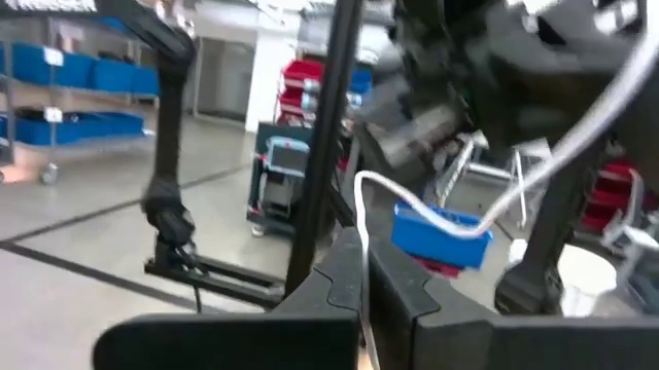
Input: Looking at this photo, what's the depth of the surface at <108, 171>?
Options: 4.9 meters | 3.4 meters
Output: 3.4 meters
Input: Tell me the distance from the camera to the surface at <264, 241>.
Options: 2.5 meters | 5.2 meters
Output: 2.5 meters
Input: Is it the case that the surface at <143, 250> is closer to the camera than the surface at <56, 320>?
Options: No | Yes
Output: No
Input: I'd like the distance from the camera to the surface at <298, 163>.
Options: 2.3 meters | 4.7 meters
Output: 2.3 meters
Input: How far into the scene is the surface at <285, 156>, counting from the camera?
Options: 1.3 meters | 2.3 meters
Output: 2.3 meters
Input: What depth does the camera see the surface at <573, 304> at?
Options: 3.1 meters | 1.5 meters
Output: 1.5 meters
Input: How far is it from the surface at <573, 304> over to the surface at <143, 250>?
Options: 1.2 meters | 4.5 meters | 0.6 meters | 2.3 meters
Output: 2.3 meters
